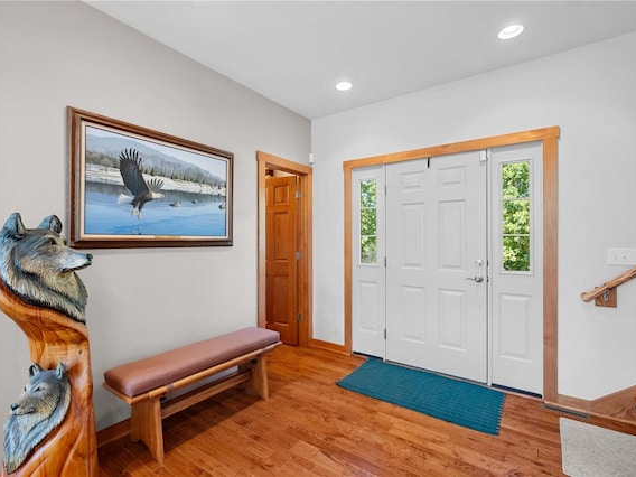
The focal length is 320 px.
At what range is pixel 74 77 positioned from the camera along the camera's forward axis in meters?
1.91

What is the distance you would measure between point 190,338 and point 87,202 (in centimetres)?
123

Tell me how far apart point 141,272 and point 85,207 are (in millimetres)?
539

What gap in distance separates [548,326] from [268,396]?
232 cm

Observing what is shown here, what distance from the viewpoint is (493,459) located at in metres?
1.87

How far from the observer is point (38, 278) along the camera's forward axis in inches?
51.5

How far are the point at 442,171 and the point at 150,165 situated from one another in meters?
2.52

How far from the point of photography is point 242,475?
176 centimetres

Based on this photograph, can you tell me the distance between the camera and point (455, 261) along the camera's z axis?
2.98m

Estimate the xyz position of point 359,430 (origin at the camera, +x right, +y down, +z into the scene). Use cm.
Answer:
(29, 132, 217)

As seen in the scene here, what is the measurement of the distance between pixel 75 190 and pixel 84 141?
1.02 feet

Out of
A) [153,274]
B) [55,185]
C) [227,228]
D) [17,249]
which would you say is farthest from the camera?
[227,228]

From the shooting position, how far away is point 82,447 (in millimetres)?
1380

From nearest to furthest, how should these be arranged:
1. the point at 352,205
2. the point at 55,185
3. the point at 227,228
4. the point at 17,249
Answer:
1. the point at 17,249
2. the point at 55,185
3. the point at 227,228
4. the point at 352,205

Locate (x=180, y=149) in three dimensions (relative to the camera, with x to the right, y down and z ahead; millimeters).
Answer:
(-1064, -690, 2459)

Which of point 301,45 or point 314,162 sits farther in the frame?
point 314,162

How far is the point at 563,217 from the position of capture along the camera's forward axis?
8.11 feet

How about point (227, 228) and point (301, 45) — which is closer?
point (301, 45)

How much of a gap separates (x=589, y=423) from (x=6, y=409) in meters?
3.61

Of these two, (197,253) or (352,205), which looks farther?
(352,205)

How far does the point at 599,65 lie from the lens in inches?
92.9

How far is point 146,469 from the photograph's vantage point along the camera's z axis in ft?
5.89

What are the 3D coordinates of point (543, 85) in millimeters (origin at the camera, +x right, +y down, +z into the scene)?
(1815, -1229, 2559)
